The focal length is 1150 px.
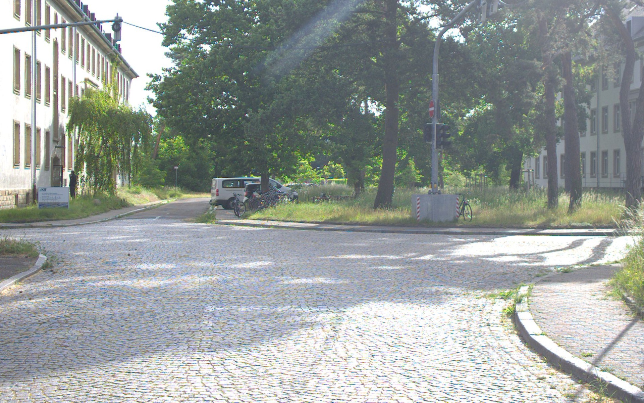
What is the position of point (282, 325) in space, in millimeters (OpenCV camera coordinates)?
(-402, 1359, 12240)

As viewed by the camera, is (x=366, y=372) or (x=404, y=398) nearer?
(x=404, y=398)

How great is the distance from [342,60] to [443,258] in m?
20.2

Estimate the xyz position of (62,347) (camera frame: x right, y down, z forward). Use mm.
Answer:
(-2402, 1392, 10741)

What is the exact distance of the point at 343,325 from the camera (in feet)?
40.8

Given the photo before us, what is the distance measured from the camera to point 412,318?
44.0ft

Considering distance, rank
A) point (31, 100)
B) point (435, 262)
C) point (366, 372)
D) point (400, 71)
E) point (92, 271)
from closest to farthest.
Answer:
point (366, 372), point (92, 271), point (435, 262), point (400, 71), point (31, 100)

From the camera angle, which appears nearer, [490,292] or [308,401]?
[308,401]

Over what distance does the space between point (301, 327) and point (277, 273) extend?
6707 millimetres

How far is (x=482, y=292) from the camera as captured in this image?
16.9 m

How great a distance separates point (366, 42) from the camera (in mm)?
47092

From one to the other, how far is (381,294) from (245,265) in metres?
4.91

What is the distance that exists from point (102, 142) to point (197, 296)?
54538mm

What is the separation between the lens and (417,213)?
45835mm

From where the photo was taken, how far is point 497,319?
13.8m

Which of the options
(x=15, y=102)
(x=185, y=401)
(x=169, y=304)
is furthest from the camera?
(x=15, y=102)

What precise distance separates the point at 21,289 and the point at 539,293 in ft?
24.4

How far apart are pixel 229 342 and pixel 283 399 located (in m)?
2.85

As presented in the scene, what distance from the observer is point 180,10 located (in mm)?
57247

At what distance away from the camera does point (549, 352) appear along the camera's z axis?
10.6 m

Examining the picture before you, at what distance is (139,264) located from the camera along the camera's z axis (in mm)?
20988

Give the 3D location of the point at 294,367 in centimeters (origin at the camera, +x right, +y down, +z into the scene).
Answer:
(-21, 140, 954)

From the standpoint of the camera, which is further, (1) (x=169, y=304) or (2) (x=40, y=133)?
(2) (x=40, y=133)
